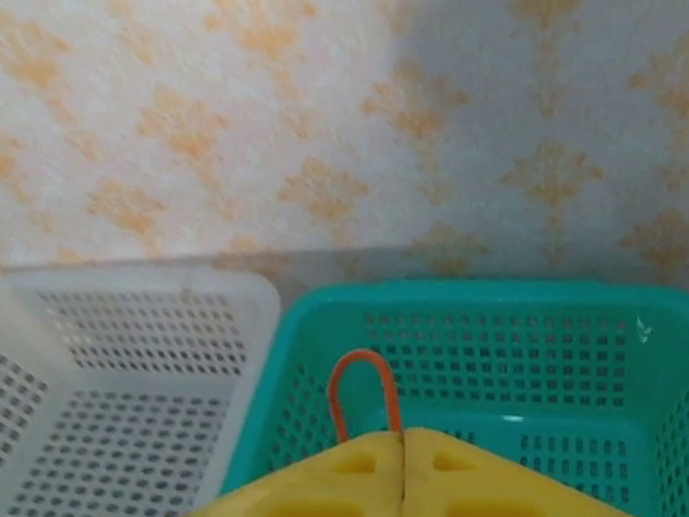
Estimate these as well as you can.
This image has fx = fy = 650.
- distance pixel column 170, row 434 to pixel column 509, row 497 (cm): 48
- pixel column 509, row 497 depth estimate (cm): 7
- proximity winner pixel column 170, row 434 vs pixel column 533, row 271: pixel column 533, row 271
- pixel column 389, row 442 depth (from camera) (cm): 9
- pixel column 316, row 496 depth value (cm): 7
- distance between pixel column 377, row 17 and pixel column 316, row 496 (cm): 28
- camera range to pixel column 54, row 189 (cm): 46
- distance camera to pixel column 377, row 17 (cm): 32
